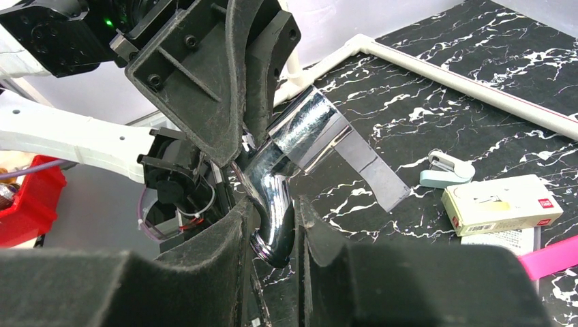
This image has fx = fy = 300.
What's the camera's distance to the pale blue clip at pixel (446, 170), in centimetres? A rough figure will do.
~42 centimetres

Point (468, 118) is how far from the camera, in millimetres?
~491 millimetres

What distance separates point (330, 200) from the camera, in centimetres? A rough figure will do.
~45 centimetres

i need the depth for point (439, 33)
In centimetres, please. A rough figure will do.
~65 centimetres

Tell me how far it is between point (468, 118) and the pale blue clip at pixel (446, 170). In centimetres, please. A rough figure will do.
~14 centimetres

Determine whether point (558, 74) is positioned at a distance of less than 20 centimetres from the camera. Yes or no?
no

